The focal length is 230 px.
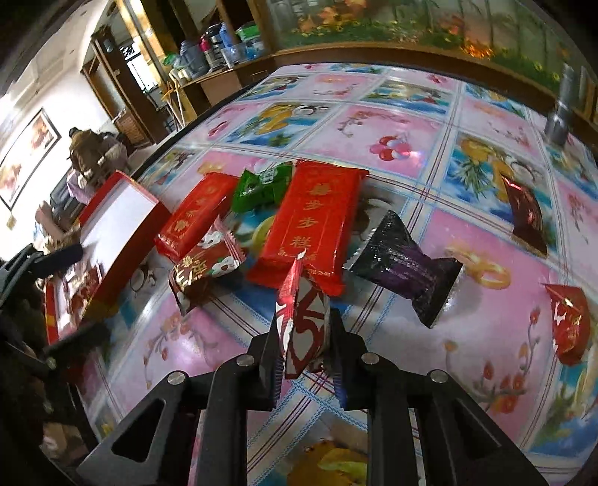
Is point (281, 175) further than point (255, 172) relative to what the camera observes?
No

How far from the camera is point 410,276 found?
0.359 feet

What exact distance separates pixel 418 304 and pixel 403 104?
286mm

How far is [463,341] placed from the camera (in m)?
0.102

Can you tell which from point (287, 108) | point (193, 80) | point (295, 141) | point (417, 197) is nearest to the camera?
point (417, 197)

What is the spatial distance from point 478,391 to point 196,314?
19.1 centimetres

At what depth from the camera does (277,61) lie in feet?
3.318

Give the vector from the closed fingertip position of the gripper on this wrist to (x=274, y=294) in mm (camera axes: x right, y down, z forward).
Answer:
(-21, -13, 18)

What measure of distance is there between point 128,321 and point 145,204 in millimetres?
160

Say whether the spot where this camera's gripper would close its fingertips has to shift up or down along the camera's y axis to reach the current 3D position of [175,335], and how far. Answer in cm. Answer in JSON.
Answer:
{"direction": "down", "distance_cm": 2.2}

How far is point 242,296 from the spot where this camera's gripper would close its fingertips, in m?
0.050

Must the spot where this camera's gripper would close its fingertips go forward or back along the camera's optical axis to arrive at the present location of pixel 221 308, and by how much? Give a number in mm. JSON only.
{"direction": "forward", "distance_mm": 21}

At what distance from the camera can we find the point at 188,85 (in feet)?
4.392

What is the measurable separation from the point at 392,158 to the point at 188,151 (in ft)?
1.010

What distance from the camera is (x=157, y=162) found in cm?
34.1

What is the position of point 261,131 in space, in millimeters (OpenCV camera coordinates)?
(-61, -172, 276)

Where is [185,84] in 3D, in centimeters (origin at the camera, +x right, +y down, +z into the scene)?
(-95.9, -138.6, 126.7)

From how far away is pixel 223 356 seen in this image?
0.132 metres

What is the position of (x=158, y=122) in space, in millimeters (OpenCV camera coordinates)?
(-2378, -2182, 2687)

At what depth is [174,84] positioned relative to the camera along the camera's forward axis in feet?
4.292

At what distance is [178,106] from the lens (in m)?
1.495

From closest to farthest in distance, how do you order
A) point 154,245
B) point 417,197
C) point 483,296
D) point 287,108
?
1. point 483,296
2. point 417,197
3. point 154,245
4. point 287,108

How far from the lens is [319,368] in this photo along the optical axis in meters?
0.103

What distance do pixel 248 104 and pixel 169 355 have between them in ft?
1.427

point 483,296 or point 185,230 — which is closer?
point 483,296

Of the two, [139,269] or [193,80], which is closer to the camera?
[139,269]

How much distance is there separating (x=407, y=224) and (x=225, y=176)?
0.572 ft
